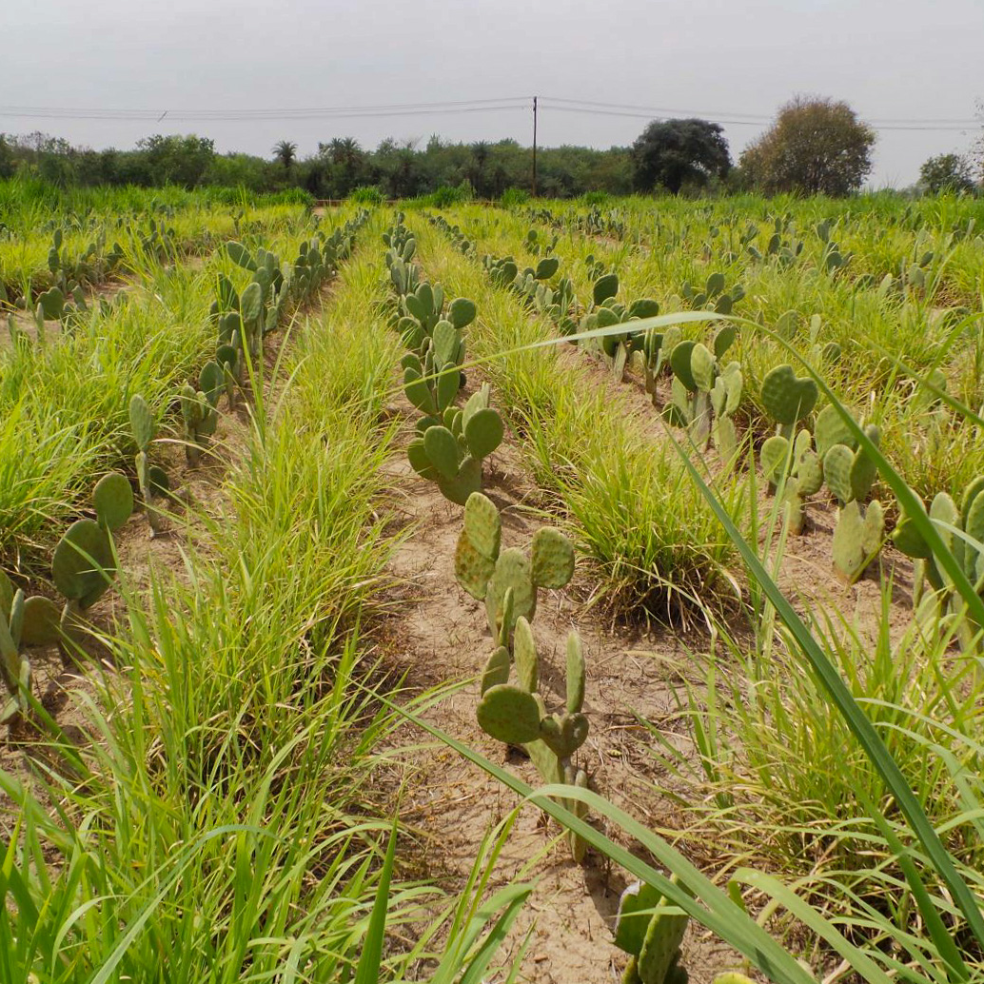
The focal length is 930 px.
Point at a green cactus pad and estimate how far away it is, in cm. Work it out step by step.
Position in the image: (83, 563)
Edge pixels: (79, 606), (88, 520)
Size in pixels = √((88 − 79)² + (606 − 520)²) = 86 px
Actual size ≈ 25.8 cm
Depth = focal length × actual size ÷ size in pixels = 930 × 25.8 ÷ 86 = 279.0 cm
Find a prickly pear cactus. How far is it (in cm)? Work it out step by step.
Position in the image: (533, 716)
Edge pixels: (515, 620), (586, 852)
Size in pixels = √((586 − 515)² + (852 − 620)²) = 243 px
Actual size ≈ 57.9 cm
Depth = focal length × actual size ÷ size in pixels = 930 × 57.9 ÷ 243 = 221.6 cm
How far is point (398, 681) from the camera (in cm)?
283.7
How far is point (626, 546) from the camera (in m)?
3.142
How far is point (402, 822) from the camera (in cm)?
232.6
